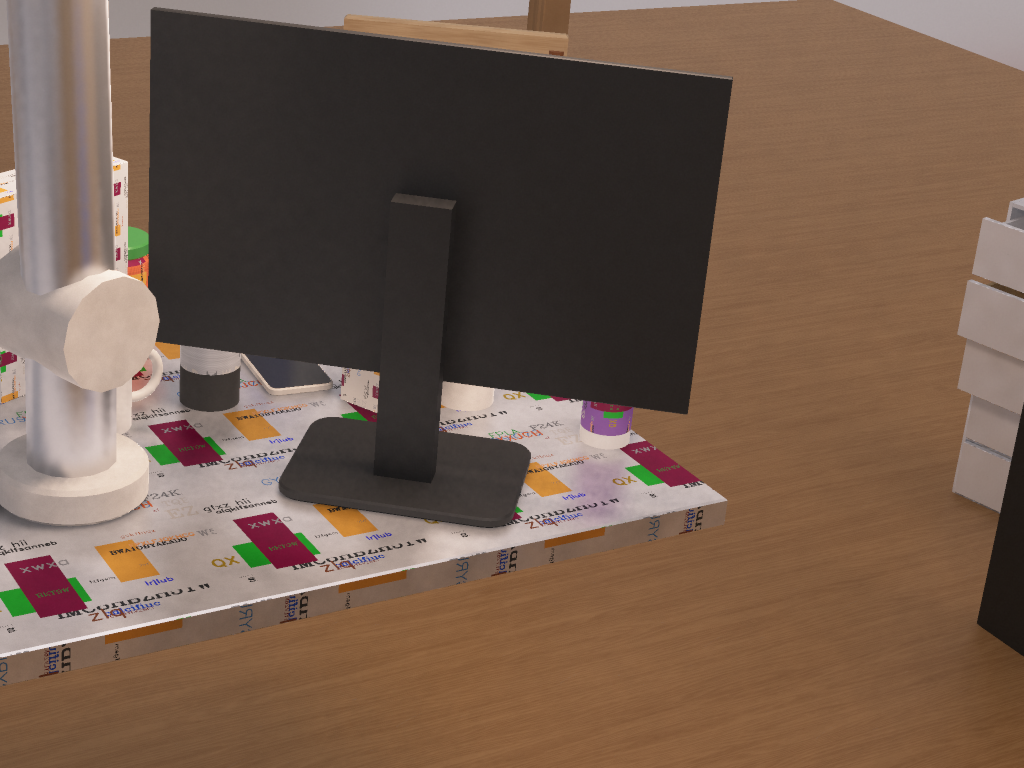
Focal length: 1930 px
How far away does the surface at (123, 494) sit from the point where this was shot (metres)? 1.70
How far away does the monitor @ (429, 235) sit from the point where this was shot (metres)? 1.71
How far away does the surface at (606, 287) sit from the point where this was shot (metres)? 1.73
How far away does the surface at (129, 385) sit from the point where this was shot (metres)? 1.86
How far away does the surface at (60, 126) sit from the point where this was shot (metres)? 1.56
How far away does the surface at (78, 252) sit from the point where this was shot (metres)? 1.61
